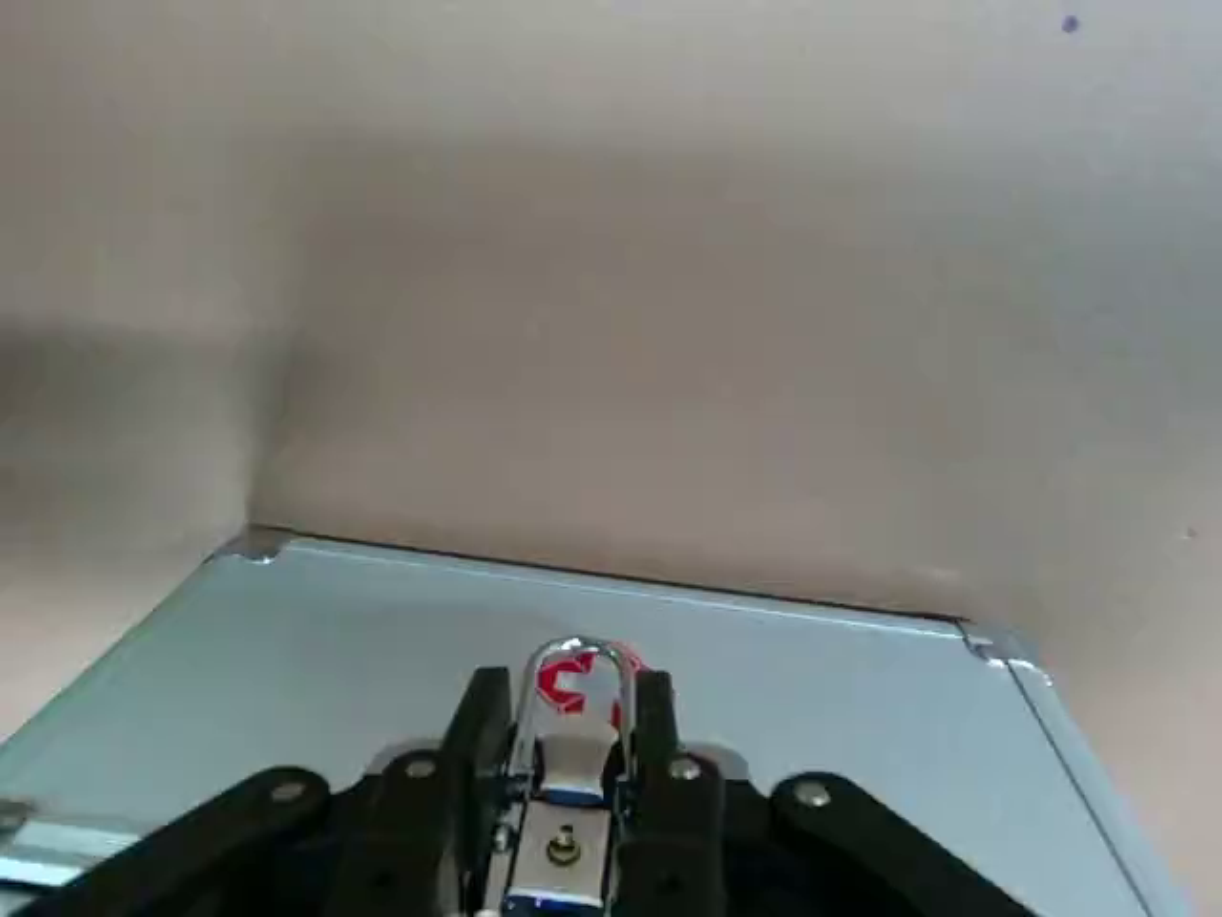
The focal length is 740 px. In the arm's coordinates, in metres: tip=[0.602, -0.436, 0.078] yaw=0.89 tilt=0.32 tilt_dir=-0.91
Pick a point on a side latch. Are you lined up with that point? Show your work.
Side latch: at (569, 828)
Where the gripper would land: (575, 709)
Gap right in the picture ≈ 0.003 m
Gap up in the picture ≈ -0.004 m
Picture right, in the arm's axes = (cos(yaw), sin(yaw)) = (cos(0.89), sin(0.89)) = (0.629, 0.777)
Picture up, in the arm's axes = (-sin(yaw), cos(yaw)) = (-0.777, 0.629)
Move = gap right · picture right + gap up · picture up = 0.003 · (0.629, 0.777) + (-0.004) · (-0.777, 0.629) = (0.005, 0.000) m
Target = tip + move = (0.602, -0.436) + (0.005, 0.000) = (0.607, -0.436) m
Distance to move = √(0.005² + 0.000²) = 0.005 m
Lined up (within 0.02 m)? 0.005 < 0.02, so yes
